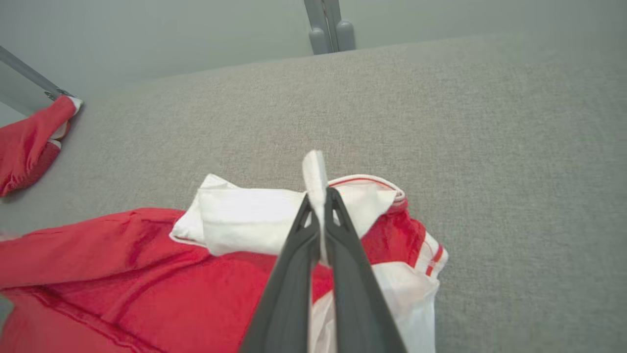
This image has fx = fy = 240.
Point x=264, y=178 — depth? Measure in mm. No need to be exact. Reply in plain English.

Point x=264, y=178 has a depth from the camera of 231 millimeters.

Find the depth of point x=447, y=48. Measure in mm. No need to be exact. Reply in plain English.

The camera sees point x=447, y=48 at a depth of 272 millimeters.

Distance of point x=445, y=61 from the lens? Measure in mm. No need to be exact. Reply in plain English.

In this image, the depth of point x=445, y=61 is roughly 261 millimeters.

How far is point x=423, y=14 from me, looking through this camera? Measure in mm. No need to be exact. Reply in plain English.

In this image, the depth of point x=423, y=14 is roughly 514 millimeters.

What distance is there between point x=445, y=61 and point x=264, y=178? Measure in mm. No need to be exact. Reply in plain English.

Measured in 3D, the distance from point x=445, y=61 to point x=264, y=178 is 232 millimeters.

